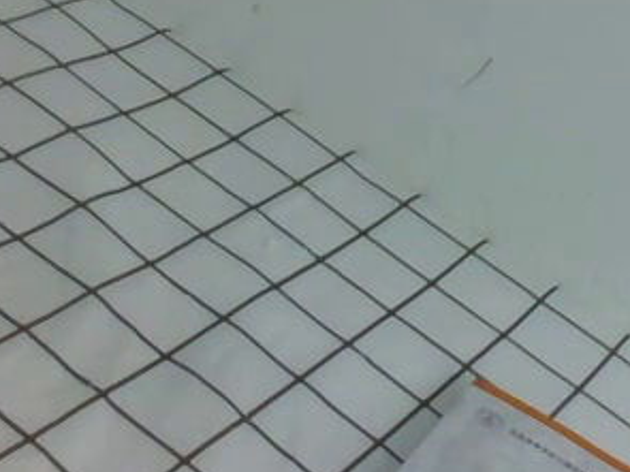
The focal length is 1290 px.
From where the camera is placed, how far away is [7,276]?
59.1cm

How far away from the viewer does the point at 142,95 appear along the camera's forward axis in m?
0.723

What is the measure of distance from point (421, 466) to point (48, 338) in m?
0.171

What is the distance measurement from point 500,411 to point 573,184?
0.144 m

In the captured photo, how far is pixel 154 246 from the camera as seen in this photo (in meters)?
0.636

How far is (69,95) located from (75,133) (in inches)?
1.25

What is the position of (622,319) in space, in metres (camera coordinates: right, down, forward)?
(0.171, 0.047, 0.710)

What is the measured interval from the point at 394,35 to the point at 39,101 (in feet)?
0.629

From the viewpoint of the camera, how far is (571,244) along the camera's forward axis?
0.708m

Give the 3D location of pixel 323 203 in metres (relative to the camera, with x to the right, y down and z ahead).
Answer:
(0.005, -0.017, 0.704)

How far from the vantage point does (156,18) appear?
0.799 m

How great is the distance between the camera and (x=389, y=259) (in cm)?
68.7

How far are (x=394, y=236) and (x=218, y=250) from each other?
4.17 inches

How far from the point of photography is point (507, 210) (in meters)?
0.722

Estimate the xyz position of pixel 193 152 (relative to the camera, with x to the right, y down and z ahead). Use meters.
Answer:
(-0.065, -0.045, 0.699)

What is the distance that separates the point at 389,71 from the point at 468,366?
0.590ft

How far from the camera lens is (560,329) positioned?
691 mm

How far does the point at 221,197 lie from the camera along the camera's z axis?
2.231ft
